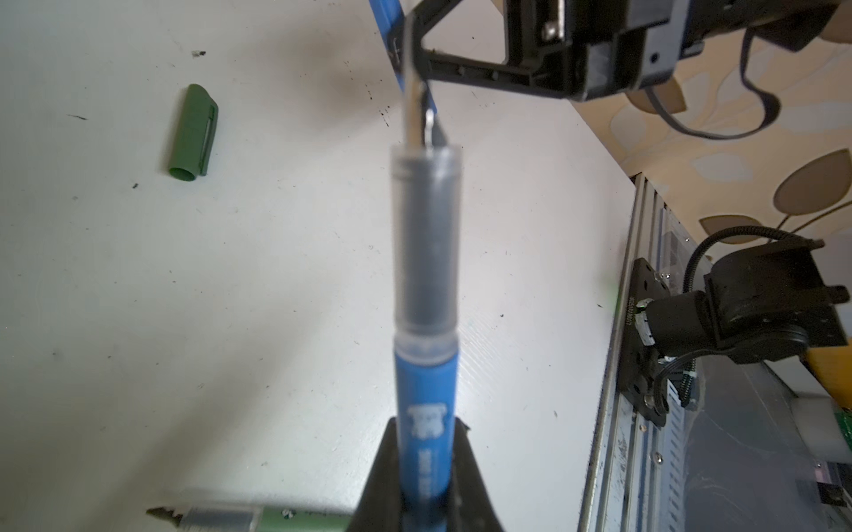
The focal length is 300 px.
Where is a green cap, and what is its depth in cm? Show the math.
Pixel: (199, 115)
Opposite edges: (185, 180), (204, 89)
Apparent size = √((204 − 185)² + (180 − 89)²) = 93 px
Real size ≈ 5.7 cm
Distance from the camera = focal length × real size ÷ apparent size = 300 × 5.7 ÷ 93 = 18.4 cm
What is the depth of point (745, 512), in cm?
35.0
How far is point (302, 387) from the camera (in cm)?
16.7
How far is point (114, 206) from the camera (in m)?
0.151
